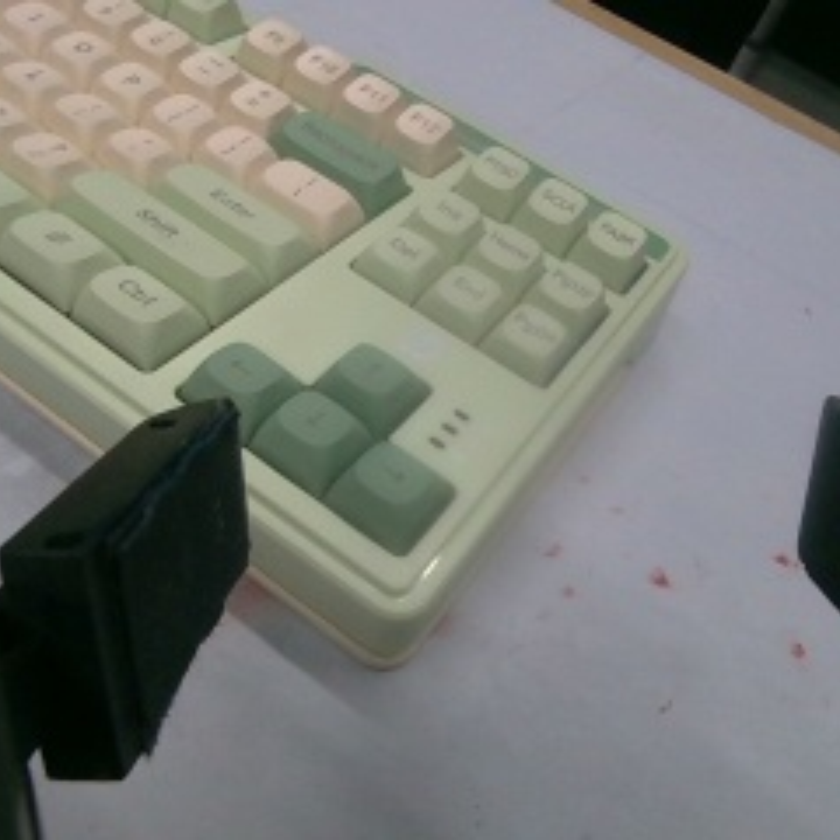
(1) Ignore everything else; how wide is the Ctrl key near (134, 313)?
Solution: About 2.2 cm across.
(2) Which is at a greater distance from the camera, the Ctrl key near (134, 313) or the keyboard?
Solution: Looks like the keyboard.
